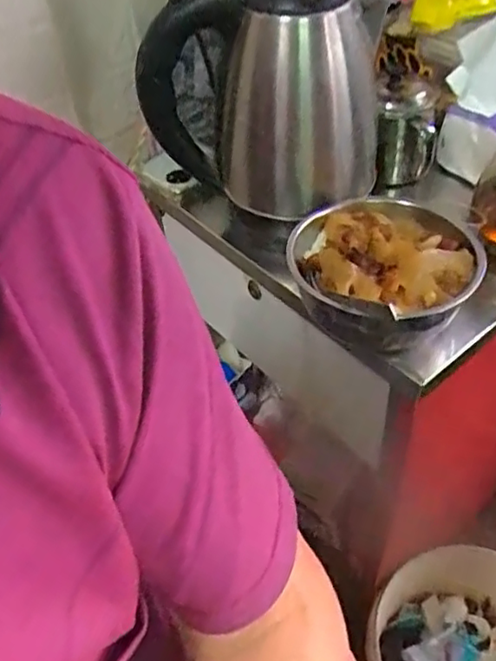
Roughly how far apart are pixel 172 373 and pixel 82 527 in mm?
68

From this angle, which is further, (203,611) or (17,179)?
(203,611)

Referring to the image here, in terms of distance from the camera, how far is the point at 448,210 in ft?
1.97

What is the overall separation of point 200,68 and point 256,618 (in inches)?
24.09

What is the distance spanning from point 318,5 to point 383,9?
2.59 inches

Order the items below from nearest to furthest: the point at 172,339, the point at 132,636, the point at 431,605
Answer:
the point at 172,339 → the point at 132,636 → the point at 431,605

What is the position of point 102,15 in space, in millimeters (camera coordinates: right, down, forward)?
(-167, -363, 698)

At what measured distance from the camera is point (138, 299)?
232mm

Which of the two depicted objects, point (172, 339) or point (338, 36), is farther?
point (338, 36)

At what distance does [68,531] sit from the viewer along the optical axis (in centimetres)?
22.4

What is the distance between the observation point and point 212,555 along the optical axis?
28.0cm

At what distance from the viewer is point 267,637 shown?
313mm

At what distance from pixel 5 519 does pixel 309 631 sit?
0.18 metres

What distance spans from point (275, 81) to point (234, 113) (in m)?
0.05

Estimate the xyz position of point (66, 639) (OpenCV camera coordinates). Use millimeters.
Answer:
(-69, 118, 240)

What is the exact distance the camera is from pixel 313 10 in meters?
0.55

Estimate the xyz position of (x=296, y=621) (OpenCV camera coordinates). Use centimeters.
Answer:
(2.5, 14.6, 31.5)

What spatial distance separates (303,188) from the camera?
0.58m

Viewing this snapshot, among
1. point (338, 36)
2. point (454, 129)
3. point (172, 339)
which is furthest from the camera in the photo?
point (454, 129)

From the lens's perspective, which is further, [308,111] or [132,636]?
[308,111]

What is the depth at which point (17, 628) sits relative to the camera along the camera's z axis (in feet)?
0.71

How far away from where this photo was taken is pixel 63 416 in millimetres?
211

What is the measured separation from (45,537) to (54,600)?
2.9cm
